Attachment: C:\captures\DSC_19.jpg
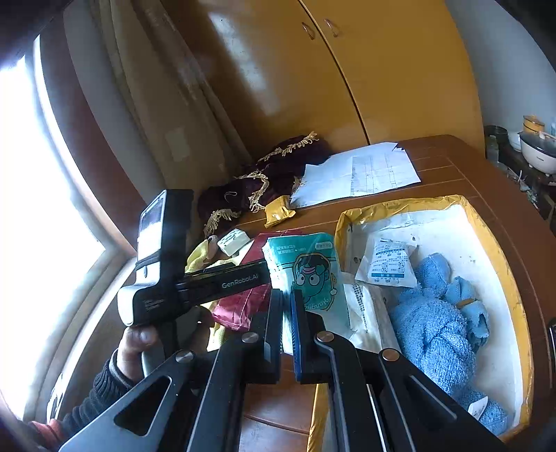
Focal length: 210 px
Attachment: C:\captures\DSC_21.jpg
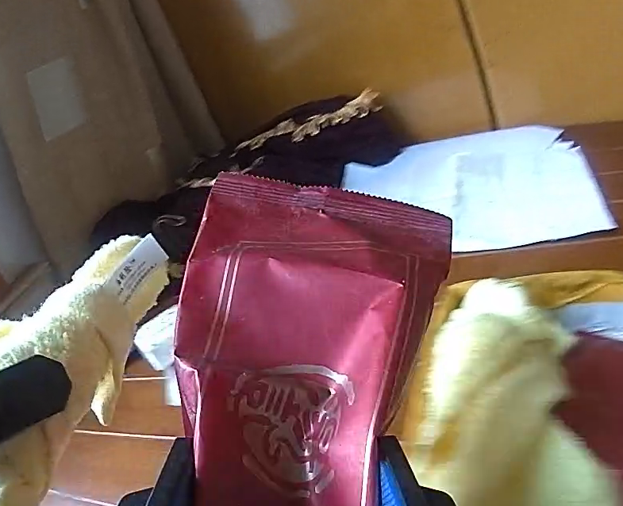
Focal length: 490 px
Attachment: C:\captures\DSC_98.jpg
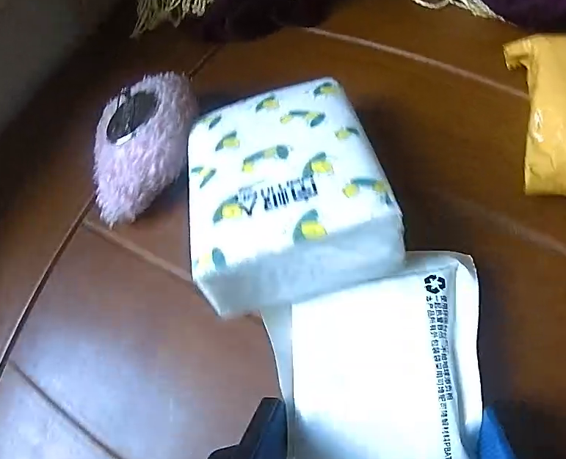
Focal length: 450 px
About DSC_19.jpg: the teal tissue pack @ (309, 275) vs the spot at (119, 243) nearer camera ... the teal tissue pack @ (309, 275)
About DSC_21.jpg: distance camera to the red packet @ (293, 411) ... 10 cm
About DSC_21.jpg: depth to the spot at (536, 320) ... 24 cm
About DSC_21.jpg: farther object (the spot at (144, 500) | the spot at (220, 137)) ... the spot at (220, 137)
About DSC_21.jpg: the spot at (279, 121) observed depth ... 64 cm
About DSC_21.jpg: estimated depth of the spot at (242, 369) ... 10 cm
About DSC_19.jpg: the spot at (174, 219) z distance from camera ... 16 cm
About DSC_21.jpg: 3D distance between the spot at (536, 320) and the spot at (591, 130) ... 44 cm
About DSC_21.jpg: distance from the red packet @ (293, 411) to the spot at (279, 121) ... 58 cm
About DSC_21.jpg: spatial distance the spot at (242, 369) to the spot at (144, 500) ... 4 cm
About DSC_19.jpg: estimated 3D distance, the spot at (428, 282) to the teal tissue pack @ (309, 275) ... 16 cm
